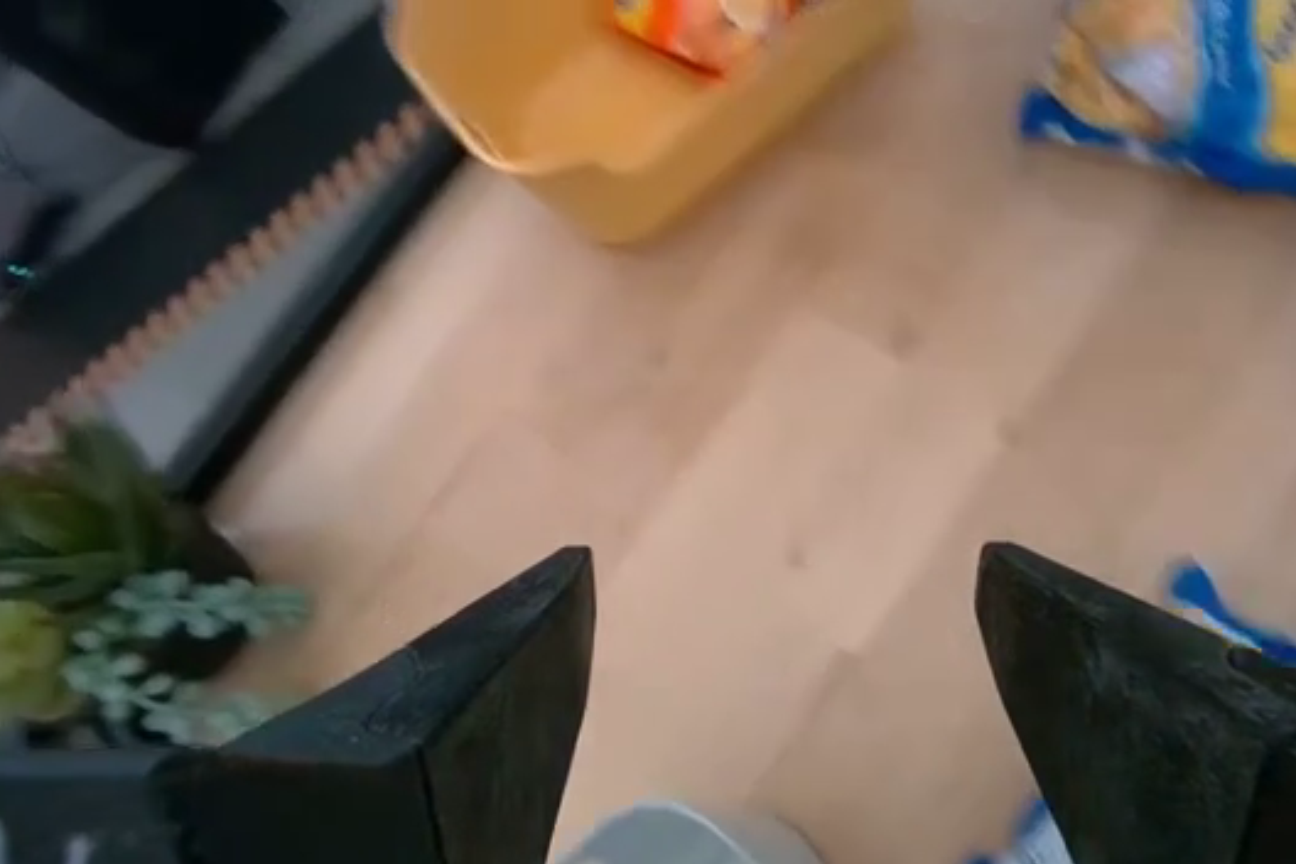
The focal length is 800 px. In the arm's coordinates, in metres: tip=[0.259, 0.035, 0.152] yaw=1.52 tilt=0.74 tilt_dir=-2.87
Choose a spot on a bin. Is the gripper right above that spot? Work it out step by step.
Bin: at (617, 131)
Where the gripper would land: (897, 672)
Gap right in the image ≈ -0.108 m
Gap up in the image ≈ 0.246 m
Image right, in the arm's axes = (cos(yaw), sin(yaw)) = (cos(1.52), sin(1.52)) = (0.051, 0.999)
Image up, in the arm's axes = (-sin(yaw), cos(yaw)) = (-0.999, 0.051)
Move = gap right * image right + gap up * image up = -0.108 * (0.051, 0.999) + 0.246 * (-0.999, 0.051) = (-0.251, -0.095) m
Target = tip + move = (0.259, 0.035) + (-0.251, -0.095) = (0.008, -0.060) m
Length of the move = sqrt((-0.251)^2 + (-0.095)^2) = 0.268 m
Lined up (within 0.02 m)? 0.268 >= 0.02, so no
